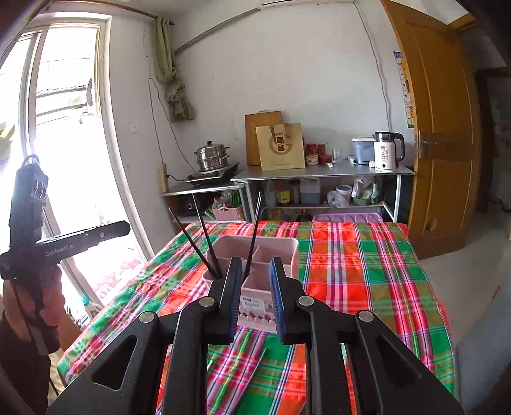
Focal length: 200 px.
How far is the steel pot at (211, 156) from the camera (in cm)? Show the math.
Physical size ≈ 23.9 cm
Edges: (196, 159), (226, 151)
Size in the image = √((226 − 196)² + (159 − 151)²) = 31 px
Depth = focal length × physical size / size in the image = 200 × 23.9 / 31 = 154.2 cm
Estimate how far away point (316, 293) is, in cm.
36.1
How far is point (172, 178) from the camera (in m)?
1.599
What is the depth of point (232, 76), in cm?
139.5
